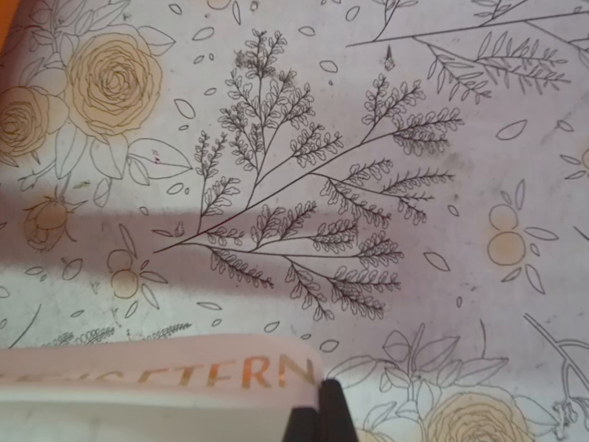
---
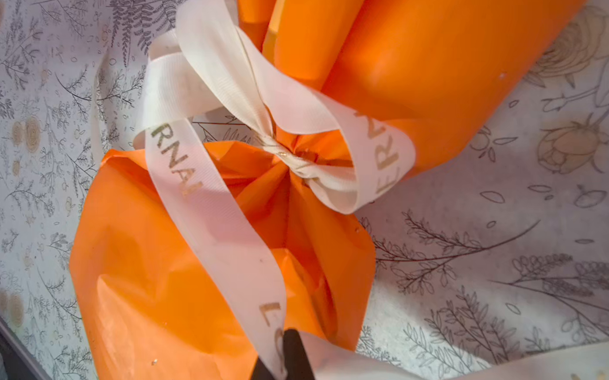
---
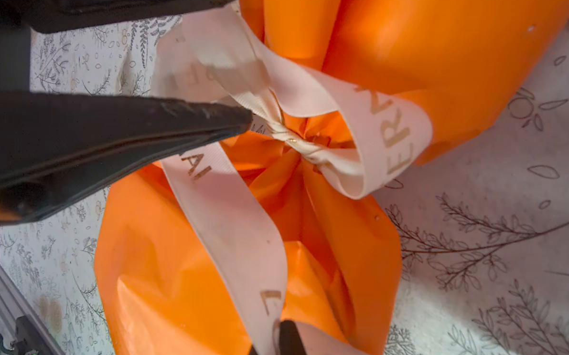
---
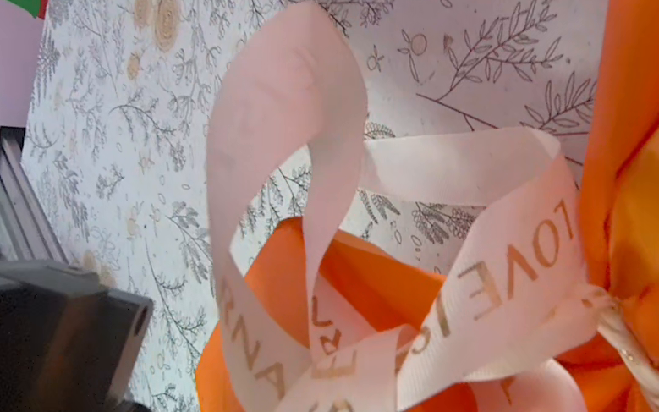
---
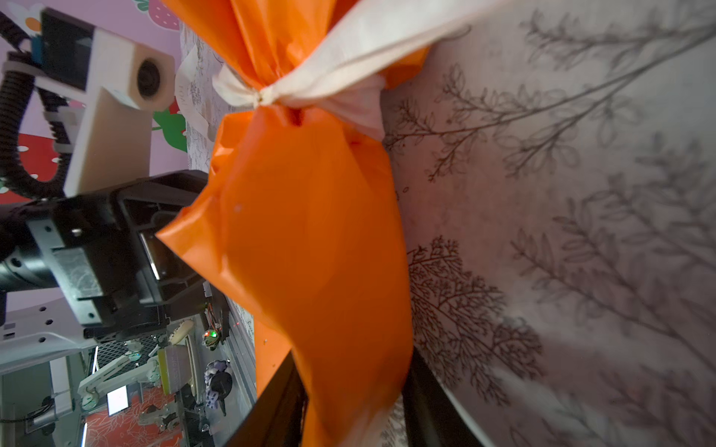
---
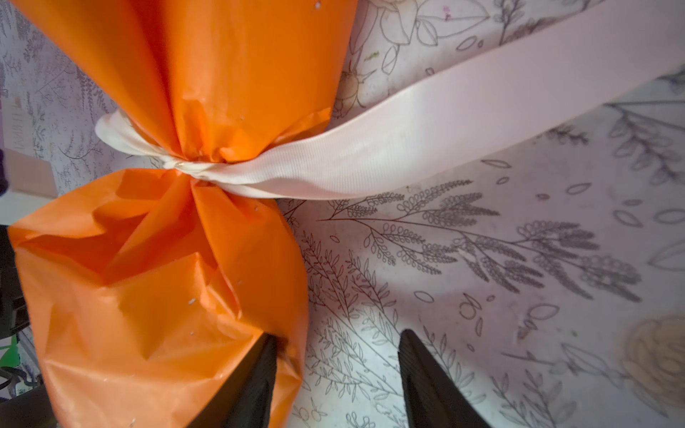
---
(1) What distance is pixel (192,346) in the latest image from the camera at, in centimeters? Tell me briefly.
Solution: Around 8.9 cm.
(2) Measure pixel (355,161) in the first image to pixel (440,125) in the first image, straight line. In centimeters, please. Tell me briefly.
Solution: Best guess: 3.3 cm.
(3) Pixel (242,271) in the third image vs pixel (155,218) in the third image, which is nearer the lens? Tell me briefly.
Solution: The closer one is pixel (242,271) in the third image.
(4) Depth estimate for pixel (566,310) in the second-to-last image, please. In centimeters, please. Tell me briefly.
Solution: 6.4 cm or so.
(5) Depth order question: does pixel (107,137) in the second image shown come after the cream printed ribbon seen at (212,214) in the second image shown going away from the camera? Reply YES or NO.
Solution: YES
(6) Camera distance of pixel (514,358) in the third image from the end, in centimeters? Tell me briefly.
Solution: The depth is 10.8 cm.
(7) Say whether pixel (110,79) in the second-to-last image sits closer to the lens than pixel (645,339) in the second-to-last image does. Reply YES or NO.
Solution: NO
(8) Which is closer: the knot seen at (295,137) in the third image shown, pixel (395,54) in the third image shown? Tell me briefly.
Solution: Pixel (395,54) in the third image shown is the nearer one.
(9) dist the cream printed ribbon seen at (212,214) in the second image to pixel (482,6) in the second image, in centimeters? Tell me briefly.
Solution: About 10.4 cm, straight-line.
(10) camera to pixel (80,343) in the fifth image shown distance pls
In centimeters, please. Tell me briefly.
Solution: It's about 31.2 cm away.
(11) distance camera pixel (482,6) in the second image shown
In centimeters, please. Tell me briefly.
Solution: 8.2 cm, roughly.
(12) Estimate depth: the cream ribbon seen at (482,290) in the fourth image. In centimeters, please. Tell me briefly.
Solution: I'd say 10.6 cm.
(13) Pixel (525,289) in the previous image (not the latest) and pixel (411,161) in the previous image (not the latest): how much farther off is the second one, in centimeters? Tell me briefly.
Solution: Close to 2.6 cm.
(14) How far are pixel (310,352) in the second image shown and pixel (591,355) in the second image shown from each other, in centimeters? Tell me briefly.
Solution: Looks like 11.2 cm.
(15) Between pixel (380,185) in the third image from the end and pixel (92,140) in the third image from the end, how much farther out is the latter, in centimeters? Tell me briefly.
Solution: Pixel (92,140) in the third image from the end is 26.3 cm farther back.
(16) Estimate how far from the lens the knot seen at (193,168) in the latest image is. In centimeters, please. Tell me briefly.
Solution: The depth is 10.1 cm.
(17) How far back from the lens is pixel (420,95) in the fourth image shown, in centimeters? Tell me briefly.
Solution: Looks like 22.4 cm.
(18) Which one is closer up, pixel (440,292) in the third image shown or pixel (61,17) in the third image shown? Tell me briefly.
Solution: The closer one is pixel (61,17) in the third image shown.
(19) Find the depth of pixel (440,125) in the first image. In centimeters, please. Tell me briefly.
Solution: 13.5 cm.
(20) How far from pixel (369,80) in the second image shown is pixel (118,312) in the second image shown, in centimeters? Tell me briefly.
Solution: Around 14.6 cm, point to point.
